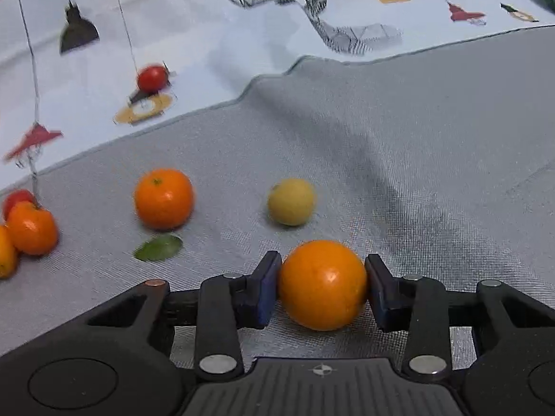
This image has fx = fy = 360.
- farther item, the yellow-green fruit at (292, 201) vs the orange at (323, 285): the yellow-green fruit
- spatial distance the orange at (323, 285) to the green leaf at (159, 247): 12.1 cm
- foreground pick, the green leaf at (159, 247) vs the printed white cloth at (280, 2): the green leaf
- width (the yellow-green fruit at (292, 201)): 2.8 cm
